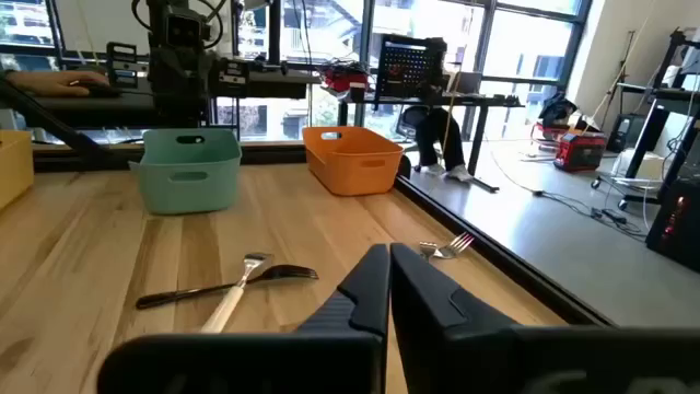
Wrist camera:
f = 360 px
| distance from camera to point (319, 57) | 12 feet |
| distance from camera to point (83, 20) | 8 feet |
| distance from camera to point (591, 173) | 13 feet |
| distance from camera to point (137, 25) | 8 feet |
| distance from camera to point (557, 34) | 15 feet |
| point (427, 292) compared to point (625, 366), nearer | point (625, 366) |
